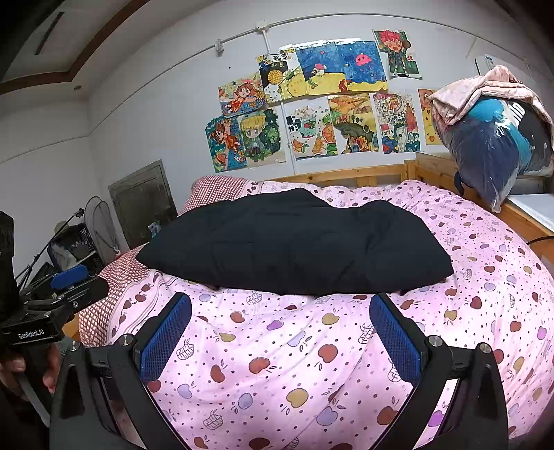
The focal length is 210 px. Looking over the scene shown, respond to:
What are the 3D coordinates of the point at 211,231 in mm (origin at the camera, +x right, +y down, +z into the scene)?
(-118, -4, 361)

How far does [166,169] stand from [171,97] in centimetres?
57.2

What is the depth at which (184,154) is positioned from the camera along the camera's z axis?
1.370 meters

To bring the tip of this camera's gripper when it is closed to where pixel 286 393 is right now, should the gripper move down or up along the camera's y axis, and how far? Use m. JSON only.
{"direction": "down", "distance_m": 0.109}

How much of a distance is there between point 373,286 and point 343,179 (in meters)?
1.027

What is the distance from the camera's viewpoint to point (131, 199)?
169.0cm

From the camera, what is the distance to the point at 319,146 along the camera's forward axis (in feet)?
3.780

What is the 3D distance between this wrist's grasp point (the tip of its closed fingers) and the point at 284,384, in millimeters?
108

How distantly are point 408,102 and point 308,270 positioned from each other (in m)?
1.236

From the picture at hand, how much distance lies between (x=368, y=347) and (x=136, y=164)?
203.3cm

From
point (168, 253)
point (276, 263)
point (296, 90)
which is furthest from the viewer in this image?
point (296, 90)

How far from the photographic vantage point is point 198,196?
699 millimetres

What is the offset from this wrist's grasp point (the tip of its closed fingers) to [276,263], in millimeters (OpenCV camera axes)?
(-4, 5, 164)

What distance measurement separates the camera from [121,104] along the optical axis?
1.291 m

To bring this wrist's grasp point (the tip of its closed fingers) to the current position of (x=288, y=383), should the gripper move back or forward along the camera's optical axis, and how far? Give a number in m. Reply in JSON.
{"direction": "forward", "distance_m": 0.033}

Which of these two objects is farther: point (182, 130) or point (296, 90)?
point (182, 130)

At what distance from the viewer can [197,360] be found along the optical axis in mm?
188

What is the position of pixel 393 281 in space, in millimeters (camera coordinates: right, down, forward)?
(139, 58, 229)

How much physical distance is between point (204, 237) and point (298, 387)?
275mm

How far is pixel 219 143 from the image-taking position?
1280 mm

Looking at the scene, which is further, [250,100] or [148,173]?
[148,173]

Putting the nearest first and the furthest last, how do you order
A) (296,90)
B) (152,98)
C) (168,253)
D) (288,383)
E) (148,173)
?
(288,383), (168,253), (296,90), (152,98), (148,173)

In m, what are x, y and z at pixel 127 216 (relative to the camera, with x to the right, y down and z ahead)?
(-1.565, -0.177, 1.800)

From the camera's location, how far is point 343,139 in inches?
43.24

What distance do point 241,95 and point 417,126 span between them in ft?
3.525

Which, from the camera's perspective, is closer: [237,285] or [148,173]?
[237,285]

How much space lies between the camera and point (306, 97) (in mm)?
1038
